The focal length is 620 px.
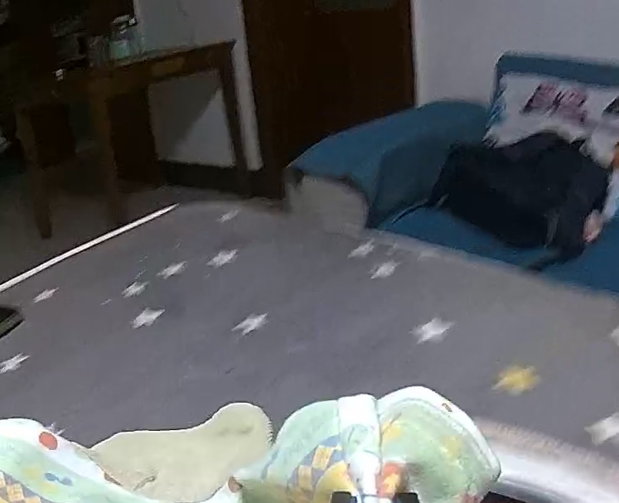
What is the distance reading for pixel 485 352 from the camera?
0.402 metres

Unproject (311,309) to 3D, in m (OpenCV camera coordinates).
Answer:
(0.001, 0.046, 0.489)

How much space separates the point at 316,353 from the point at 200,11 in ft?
8.844

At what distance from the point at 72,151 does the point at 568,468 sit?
4810mm

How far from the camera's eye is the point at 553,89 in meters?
1.639

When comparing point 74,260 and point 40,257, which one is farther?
point 40,257

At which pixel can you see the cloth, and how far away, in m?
(199, 449), 0.315 m

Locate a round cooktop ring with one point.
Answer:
(605, 490)

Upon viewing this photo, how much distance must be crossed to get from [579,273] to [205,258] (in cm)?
87.1

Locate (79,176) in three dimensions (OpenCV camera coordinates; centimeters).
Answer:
(-156.1, -54.6, 397.7)

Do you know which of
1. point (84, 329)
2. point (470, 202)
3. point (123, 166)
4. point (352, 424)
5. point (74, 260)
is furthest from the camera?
point (123, 166)

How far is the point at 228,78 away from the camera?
2.777m

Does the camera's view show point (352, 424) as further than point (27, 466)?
No

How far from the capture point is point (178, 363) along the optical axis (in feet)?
1.437

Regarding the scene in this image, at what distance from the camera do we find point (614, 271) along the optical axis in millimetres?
1176

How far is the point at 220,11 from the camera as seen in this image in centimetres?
269.2

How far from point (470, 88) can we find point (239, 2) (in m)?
1.164

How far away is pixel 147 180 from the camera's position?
350.1cm

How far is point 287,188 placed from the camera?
5.124 ft

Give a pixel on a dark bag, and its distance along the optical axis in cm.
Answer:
(522, 192), 129.8 cm
